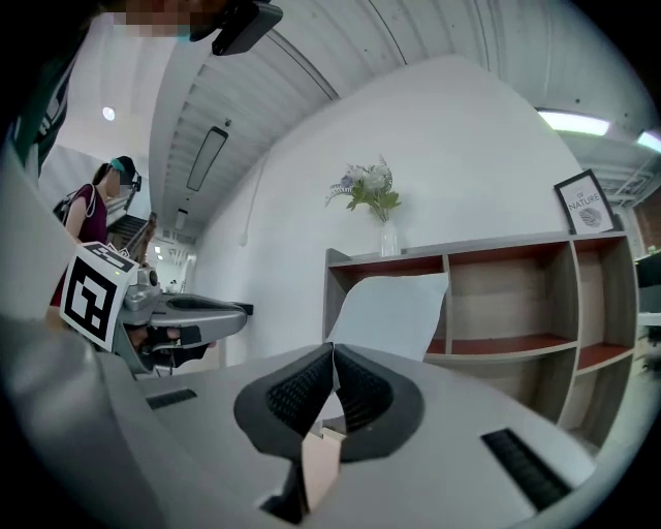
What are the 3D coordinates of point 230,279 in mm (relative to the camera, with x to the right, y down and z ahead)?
(-817, 100, 1125)

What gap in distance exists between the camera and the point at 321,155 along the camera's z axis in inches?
29.49

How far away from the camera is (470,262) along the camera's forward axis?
0.299 meters

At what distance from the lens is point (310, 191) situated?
28.76 inches

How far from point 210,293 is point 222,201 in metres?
1.432

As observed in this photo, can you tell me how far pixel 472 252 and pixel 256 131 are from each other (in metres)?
1.895

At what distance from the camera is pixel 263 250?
87.5 centimetres

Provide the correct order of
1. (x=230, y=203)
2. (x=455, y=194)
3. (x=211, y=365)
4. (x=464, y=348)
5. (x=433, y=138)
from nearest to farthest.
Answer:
(x=464, y=348) → (x=455, y=194) → (x=433, y=138) → (x=211, y=365) → (x=230, y=203)

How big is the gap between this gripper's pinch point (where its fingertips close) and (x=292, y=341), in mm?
586

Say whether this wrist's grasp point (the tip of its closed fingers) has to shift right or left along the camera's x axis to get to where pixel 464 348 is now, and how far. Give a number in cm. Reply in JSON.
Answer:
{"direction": "right", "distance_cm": 29.1}

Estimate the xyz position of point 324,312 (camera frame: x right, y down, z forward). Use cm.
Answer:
(-2.0, 12.2, 40.9)

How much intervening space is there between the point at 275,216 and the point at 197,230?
334.0 cm

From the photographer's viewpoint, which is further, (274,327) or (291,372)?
(274,327)

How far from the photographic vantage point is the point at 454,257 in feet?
0.909

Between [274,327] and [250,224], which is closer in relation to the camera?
[274,327]

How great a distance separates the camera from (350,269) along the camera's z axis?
44.2 cm

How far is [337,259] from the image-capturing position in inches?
18.35

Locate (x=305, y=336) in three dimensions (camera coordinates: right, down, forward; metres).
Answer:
(-0.106, 0.270, 0.573)

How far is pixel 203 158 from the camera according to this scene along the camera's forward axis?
3.441ft

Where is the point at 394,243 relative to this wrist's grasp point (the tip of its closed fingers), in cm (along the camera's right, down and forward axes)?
(16.5, -11.4, 27.5)

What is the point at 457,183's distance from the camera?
1.160 ft

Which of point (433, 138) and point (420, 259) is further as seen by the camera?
point (433, 138)

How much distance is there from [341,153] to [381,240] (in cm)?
55.6

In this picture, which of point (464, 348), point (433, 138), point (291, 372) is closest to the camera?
point (291, 372)

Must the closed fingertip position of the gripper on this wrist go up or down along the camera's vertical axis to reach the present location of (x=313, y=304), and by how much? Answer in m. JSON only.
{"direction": "down", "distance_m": 0.089}

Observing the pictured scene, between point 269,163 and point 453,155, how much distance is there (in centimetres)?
138.0

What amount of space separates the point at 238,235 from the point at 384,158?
1235mm
